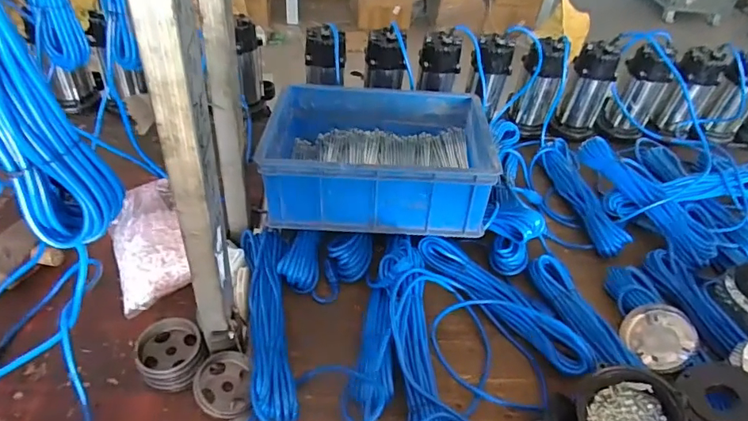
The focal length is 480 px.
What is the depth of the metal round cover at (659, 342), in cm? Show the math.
Edge pixels: (631, 310), (686, 365)
Actual size ≈ 12.6 cm
Size in pixels = √((686 − 631)² + (365 − 310)²) = 78 px
Depth = focal length × actual size / size in pixels = 480 × 12.6 / 78 = 77.5 cm
